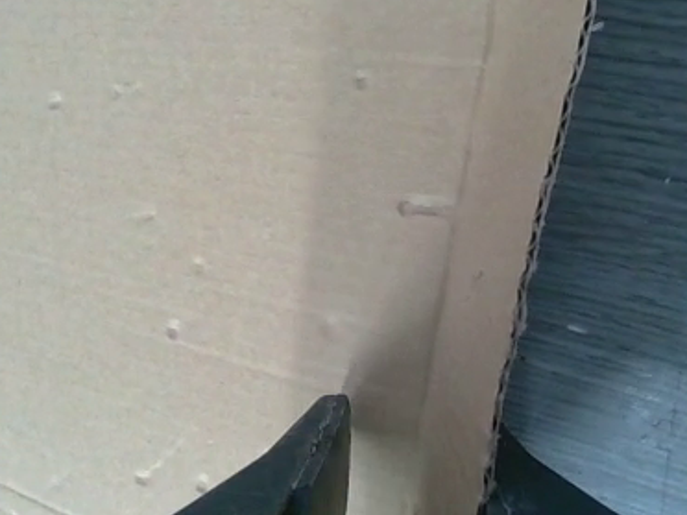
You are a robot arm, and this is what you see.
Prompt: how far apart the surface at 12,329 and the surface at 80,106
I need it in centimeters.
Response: 7.4 centimeters.

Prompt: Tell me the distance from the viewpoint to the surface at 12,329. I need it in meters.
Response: 0.231 meters.

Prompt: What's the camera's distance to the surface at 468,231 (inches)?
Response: 6.6 inches.

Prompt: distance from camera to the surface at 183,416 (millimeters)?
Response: 205 millimeters.

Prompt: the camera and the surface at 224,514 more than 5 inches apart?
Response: No.

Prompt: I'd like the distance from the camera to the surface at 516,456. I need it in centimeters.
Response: 10.3 centimeters.

